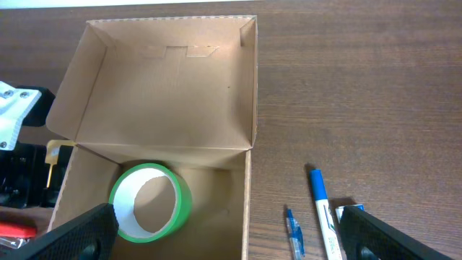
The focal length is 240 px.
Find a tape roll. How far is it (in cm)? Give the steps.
Position in the image: (145, 172)
Opposite edges: (140, 165), (161, 237)
Apparent size = √((161 − 140)² + (237 − 165)²) = 75 px
Actual size ≈ 8.8 cm
Distance from the camera = focal length × actual size / apparent size = 240 × 8.8 / 75 = 28.2 cm
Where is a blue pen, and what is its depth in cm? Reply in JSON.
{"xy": [296, 237], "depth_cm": 28.4}
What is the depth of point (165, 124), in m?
0.251
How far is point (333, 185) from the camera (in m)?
0.308
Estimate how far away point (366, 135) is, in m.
0.327
